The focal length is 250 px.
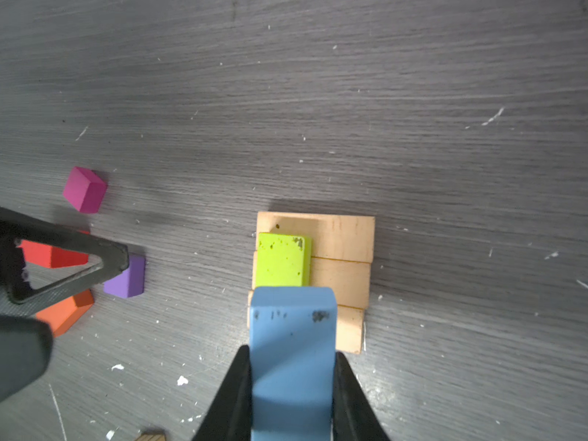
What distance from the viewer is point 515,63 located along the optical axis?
0.126m

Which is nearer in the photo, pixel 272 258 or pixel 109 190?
pixel 272 258

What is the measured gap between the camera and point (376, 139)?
15.1cm

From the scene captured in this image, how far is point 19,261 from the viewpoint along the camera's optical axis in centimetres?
14.5

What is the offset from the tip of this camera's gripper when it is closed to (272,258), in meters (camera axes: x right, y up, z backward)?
(-0.014, 0.030, -0.051)

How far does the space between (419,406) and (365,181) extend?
127 millimetres

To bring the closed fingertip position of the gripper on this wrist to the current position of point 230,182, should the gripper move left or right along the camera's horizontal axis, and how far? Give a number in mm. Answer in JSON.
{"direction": "left", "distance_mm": 49}

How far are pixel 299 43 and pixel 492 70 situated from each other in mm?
117

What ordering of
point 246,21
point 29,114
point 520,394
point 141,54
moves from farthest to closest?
point 29,114
point 141,54
point 246,21
point 520,394

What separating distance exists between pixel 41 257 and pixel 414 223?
30.6 centimetres

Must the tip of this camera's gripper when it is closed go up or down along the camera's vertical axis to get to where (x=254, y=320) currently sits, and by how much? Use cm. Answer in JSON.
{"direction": "up", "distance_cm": 2.0}

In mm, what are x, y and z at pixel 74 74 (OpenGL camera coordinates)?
(-223, 140, -259)

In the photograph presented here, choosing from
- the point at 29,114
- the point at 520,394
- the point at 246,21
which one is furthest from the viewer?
the point at 29,114

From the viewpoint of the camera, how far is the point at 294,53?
0.563ft

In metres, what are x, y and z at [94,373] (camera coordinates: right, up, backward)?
(-0.190, -0.138, -0.241)

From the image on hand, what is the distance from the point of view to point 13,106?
0.300m

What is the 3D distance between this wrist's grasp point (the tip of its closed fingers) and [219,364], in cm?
12.4

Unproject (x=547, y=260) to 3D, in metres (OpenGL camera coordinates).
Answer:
(0.128, -0.019, -0.120)

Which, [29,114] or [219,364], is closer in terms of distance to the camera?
[219,364]

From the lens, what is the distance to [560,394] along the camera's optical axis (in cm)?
11.7

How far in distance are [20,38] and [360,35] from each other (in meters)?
0.396

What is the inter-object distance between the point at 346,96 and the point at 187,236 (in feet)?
0.506

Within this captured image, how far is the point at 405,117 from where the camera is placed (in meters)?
0.145

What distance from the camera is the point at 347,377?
77 mm

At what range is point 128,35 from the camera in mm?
231

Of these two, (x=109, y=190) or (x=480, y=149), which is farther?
(x=109, y=190)

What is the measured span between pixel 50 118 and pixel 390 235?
36.0cm
